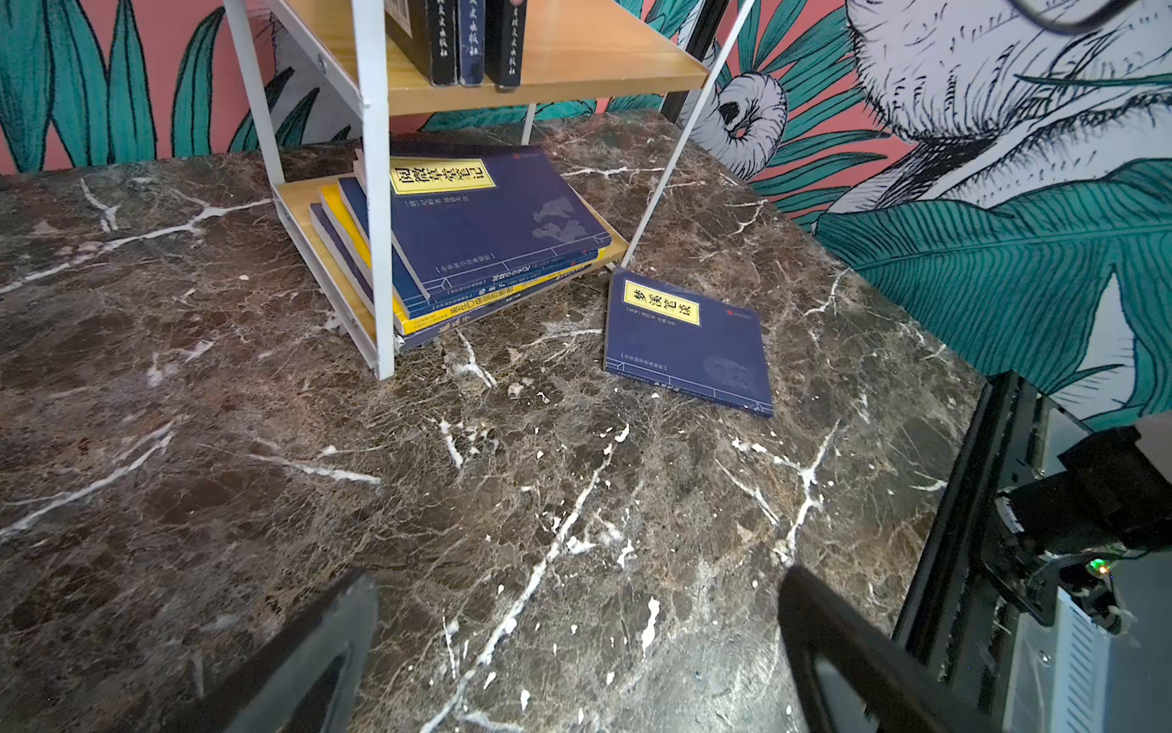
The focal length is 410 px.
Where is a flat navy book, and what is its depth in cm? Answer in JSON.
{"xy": [688, 342], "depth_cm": 44.5}
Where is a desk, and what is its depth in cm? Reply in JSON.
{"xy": [254, 475], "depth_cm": 26.8}
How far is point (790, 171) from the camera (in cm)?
75.5
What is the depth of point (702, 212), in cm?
64.2
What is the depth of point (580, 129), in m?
0.68
